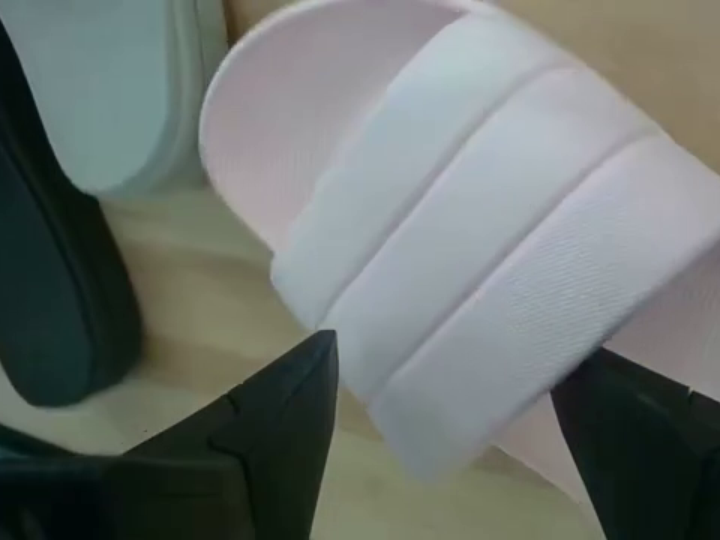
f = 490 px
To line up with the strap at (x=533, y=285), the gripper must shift right.
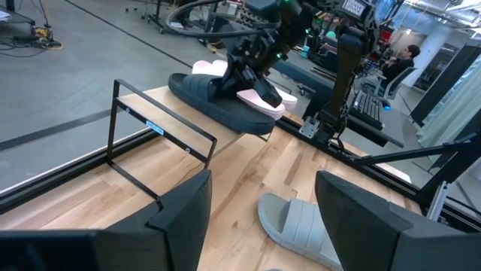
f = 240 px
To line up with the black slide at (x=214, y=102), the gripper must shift left.
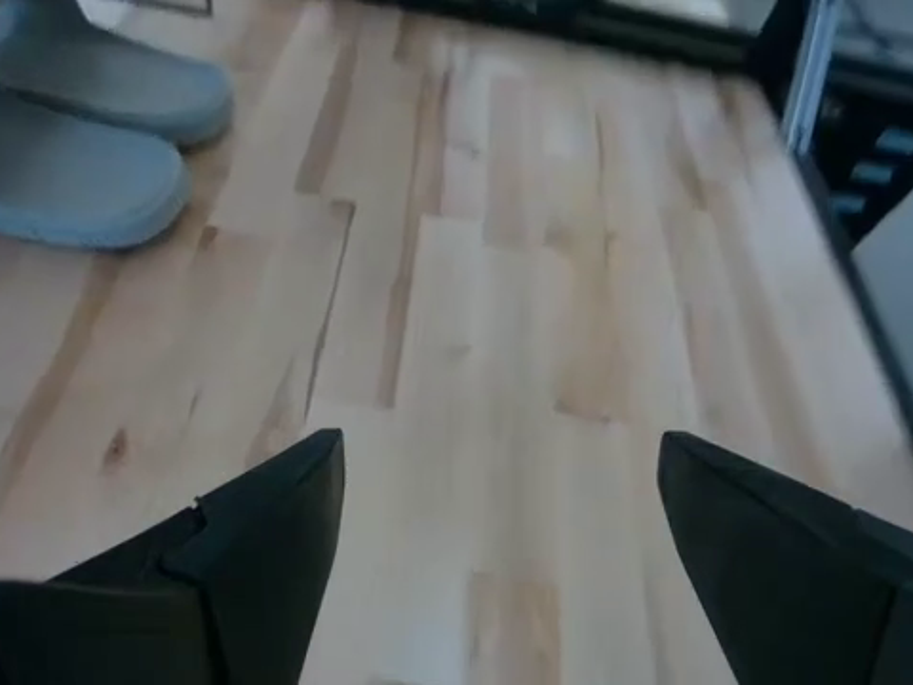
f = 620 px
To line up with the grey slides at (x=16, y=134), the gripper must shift left.
